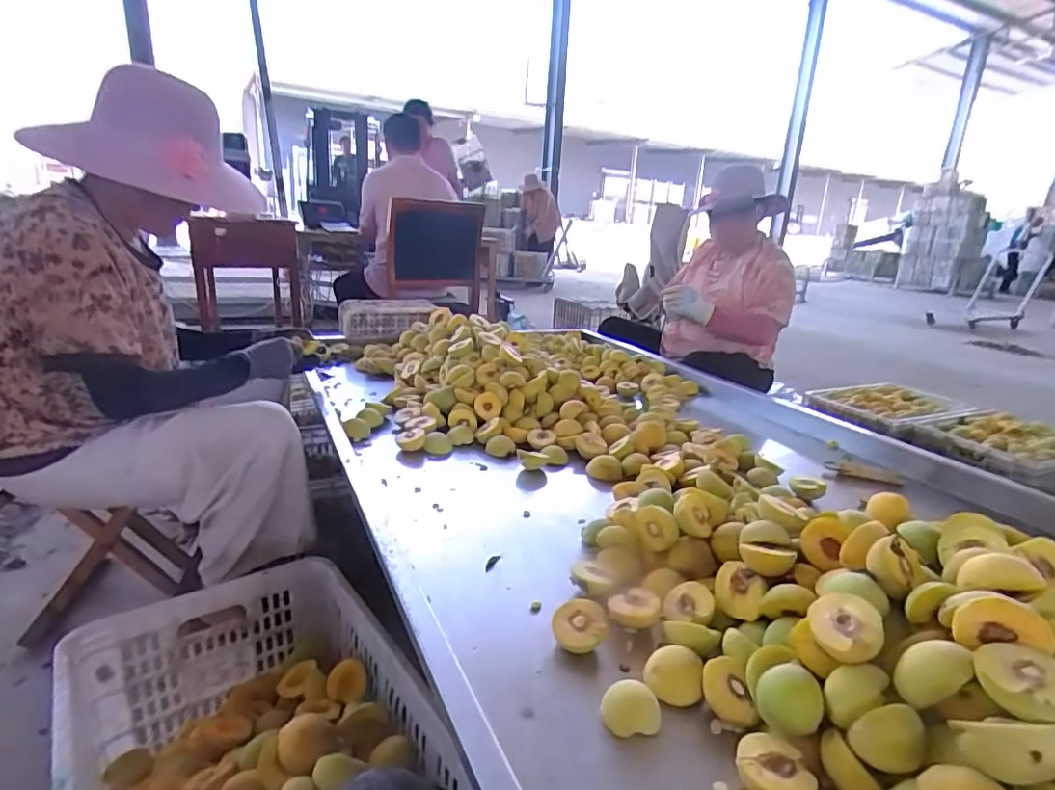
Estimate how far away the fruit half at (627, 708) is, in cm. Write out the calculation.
Opposite edges: (599, 708), (660, 709)
Real span ≈ 5.7 cm
Apparent span = √((660 − 599)² + (709 − 708)²) = 61 px
Focal length ≈ 570 px
Depth = focal length × real span ÷ apparent span = 570 × 5.7 ÷ 61 = 53.3 cm
